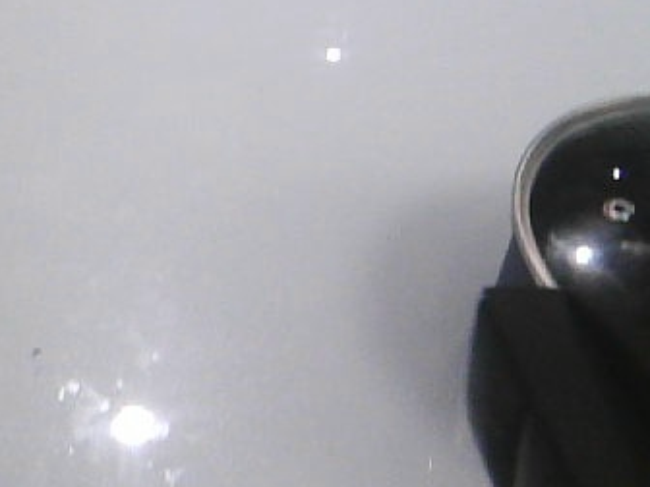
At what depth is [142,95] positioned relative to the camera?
1.751ft

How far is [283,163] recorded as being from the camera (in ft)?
1.658

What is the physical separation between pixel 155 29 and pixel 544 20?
0.251m

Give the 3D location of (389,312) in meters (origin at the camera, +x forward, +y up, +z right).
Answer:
(0.442, -0.030, 0.029)

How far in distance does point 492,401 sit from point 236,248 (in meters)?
0.356

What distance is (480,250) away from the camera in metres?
0.471

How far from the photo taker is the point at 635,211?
0.362 m

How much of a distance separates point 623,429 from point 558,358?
11mm

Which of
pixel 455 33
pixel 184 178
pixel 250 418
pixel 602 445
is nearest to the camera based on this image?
pixel 602 445

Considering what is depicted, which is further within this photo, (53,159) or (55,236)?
(53,159)

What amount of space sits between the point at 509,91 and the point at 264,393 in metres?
0.257

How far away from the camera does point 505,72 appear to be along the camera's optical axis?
0.578m

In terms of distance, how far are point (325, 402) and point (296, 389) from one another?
0.043ft

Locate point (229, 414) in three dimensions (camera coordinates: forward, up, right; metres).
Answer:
(0.400, -0.069, -0.040)

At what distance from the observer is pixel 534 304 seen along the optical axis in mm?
113

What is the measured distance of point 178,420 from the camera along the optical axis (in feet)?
1.300

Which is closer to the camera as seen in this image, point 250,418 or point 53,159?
point 250,418

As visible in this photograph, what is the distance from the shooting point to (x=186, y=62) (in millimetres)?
558

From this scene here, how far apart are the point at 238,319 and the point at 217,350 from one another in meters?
0.019

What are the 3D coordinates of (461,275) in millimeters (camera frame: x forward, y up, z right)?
(460, -14, 63)

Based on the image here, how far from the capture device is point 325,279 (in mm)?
452

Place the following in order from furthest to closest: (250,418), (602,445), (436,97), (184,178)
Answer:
(436,97)
(184,178)
(250,418)
(602,445)
